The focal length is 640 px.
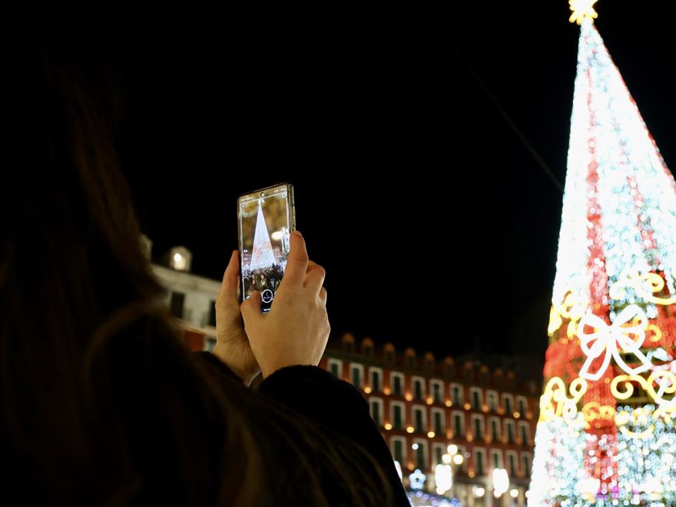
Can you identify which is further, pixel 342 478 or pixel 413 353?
pixel 413 353

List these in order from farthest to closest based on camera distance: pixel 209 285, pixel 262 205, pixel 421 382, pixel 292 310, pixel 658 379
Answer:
pixel 421 382 > pixel 209 285 > pixel 658 379 > pixel 262 205 > pixel 292 310

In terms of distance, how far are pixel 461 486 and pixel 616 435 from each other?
4001cm

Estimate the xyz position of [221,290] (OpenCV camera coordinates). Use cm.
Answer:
(-31, 10, 168)

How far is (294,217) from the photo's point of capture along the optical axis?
187 centimetres

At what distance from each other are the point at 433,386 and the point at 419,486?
31.4 feet

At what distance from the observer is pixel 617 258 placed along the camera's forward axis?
28.4ft

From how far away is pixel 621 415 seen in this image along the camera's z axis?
8.35 meters

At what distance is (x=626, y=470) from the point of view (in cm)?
825

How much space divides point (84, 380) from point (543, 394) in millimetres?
9565

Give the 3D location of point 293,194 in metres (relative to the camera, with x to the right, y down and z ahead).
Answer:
(-0.14, -0.18, 1.91)

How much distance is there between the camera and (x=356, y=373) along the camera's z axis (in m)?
44.0

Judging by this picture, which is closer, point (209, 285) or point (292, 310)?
point (292, 310)

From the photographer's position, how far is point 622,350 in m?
8.48

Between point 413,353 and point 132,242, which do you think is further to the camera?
point 413,353

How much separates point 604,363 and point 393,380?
1497 inches

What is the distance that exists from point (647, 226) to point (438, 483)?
19166 mm

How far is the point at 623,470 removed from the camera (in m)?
8.27

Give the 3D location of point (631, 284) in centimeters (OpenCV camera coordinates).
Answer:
(382, 40, 835)

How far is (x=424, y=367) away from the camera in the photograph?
156 ft

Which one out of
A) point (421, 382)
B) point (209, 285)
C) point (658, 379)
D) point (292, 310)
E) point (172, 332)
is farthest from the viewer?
point (421, 382)

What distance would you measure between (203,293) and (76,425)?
100ft

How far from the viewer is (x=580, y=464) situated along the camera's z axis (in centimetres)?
868
